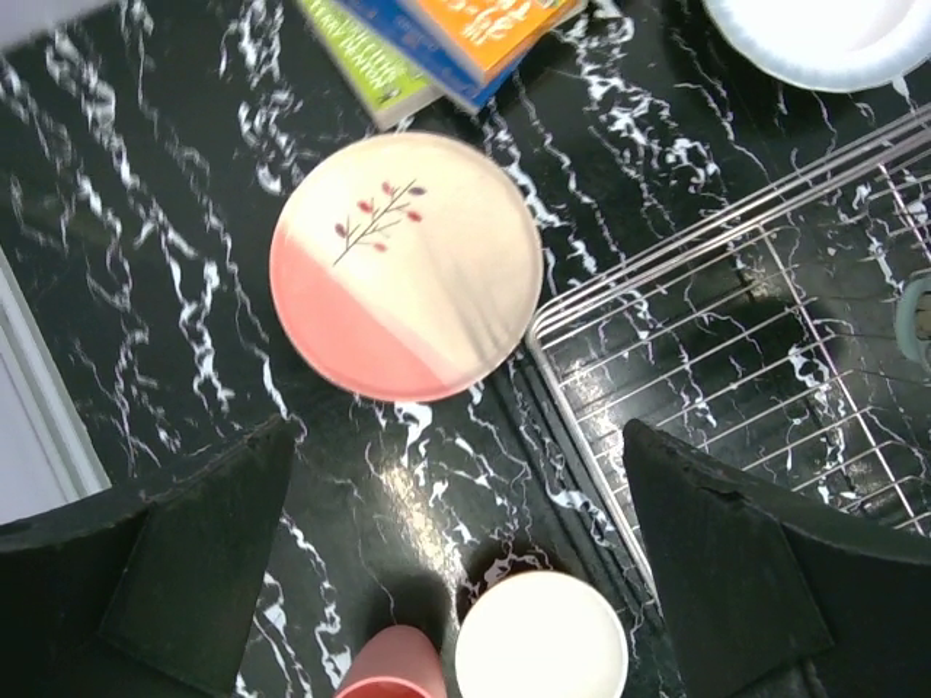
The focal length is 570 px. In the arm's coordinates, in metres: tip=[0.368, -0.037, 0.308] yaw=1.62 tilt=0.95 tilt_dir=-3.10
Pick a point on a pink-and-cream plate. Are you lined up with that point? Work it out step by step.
Pink-and-cream plate: at (405, 262)
Going straight down, the gripper lands at: (458, 411)
Gap right in the picture ≈ -0.043 m
Gap up in the picture ≈ 0.114 m
Picture right, in the arm's axes = (cos(yaw), sin(yaw)) = (cos(1.62), sin(1.62)) = (-0.049, 0.999)
Picture up, in the arm's axes = (-sin(yaw), cos(yaw)) = (-0.999, -0.049)
Move = gap right × picture right + gap up × picture up = -0.043 × (-0.049, 0.999) + 0.114 × (-0.999, -0.049) = (-0.112, -0.049) m
New position = tip + move = (0.368, -0.037) + (-0.112, -0.049) = (0.256, -0.086) m
Distance to move = √((-0.112)² + (-0.049)²) = 0.122 m
Lined up (within 0.02 m)? 0.122 ≥ 0.02, so no
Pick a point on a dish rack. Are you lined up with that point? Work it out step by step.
Dish rack: at (742, 335)
Going straight down, the gripper lands at: (458, 411)
Gap right in the picture ≈ 0.222 m
Gap up in the picture ≈ 0.062 m
Picture right, in the arm's axes = (cos(yaw), sin(yaw)) = (cos(1.62), sin(1.62)) = (-0.049, 0.999)
Picture up, in the arm's axes = (-sin(yaw), cos(yaw)) = (-0.999, -0.049)
Move = gap right × picture right + gap up × picture up = 0.222 × (-0.049, 0.999) + 0.062 × (-0.999, -0.049) = (-0.073, 0.219) m
New position = tip + move = (0.368, -0.037) + (-0.073, 0.219) = (0.295, 0.182) m
Distance to move = √((-0.073)² + 0.219²) = 0.231 m
Lined up (within 0.02 m)? 0.231 ≥ 0.02, so no
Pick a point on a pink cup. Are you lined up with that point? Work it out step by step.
Pink cup: at (396, 665)
Going straight down, the gripper lands at: (458, 411)
Gap right in the picture ≈ -0.036 m
Gap up in the picture ≈ -0.157 m
Picture right, in the arm's axes = (cos(yaw), sin(yaw)) = (cos(1.62), sin(1.62)) = (-0.049, 0.999)
Picture up, in the arm's axes = (-sin(yaw), cos(yaw)) = (-0.999, -0.049)
Move = gap right × picture right + gap up × picture up = -0.036 × (-0.049, 0.999) + (-0.157) × (-0.999, -0.049) = (0.159, -0.028) m
New position = tip + move = (0.368, -0.037) + (0.159, -0.028) = (0.527, -0.065) m
Distance to move = √(0.159² + (-0.028)²) = 0.161 m
Lined up (within 0.02 m)? 0.161 ≥ 0.02, so no
